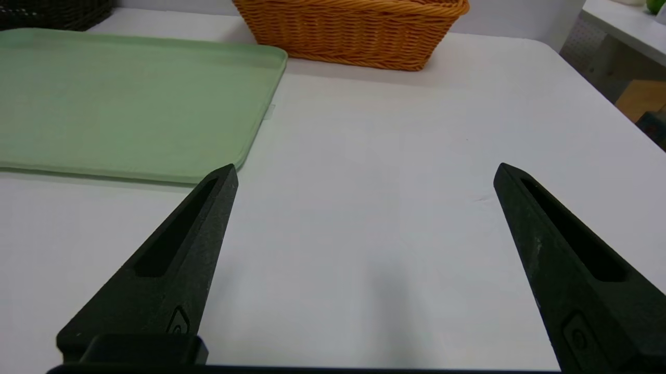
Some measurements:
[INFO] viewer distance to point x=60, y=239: 22 centimeters.
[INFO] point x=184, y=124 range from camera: 33 centimeters.
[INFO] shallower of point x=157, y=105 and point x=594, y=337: Point x=594, y=337.
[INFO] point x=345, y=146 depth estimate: 32 centimeters.
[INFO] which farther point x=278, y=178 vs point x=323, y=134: Point x=323, y=134.
